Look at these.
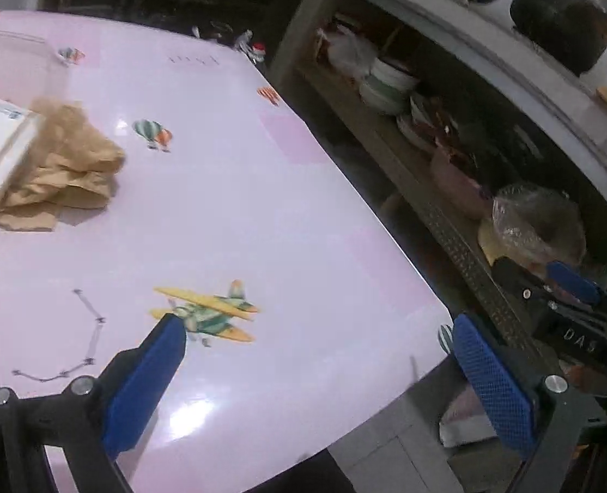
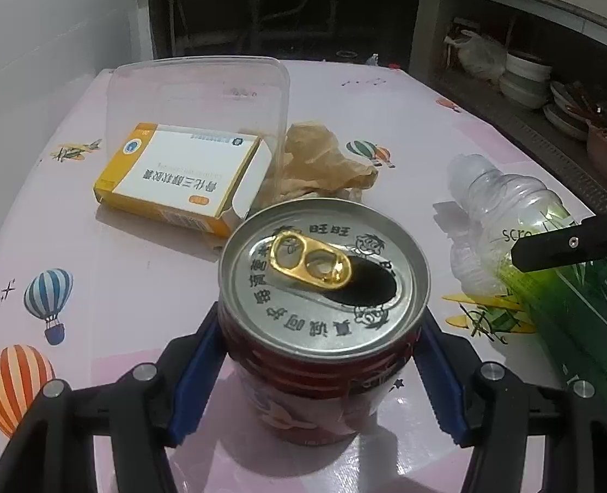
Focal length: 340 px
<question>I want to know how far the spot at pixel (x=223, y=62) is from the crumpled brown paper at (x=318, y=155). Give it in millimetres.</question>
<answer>Roughly 93 millimetres in a straight line.</answer>
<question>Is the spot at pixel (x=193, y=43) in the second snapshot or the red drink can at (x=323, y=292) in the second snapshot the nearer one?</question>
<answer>The red drink can at (x=323, y=292) in the second snapshot, by the look of it.</answer>
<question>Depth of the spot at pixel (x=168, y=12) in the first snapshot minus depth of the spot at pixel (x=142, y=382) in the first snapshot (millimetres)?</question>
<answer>The spot at pixel (x=168, y=12) in the first snapshot is farther by 1036 millimetres.</answer>
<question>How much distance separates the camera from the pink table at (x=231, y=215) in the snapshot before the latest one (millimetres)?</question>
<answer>Maybe 273 millimetres.</answer>
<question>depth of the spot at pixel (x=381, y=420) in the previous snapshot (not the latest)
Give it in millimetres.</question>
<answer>I'd say 726 millimetres.</answer>
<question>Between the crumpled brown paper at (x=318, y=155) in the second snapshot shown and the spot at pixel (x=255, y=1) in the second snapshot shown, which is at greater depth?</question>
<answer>The farther one is the spot at pixel (x=255, y=1) in the second snapshot shown.</answer>
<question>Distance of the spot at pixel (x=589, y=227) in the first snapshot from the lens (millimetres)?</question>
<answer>Roughly 716 millimetres.</answer>
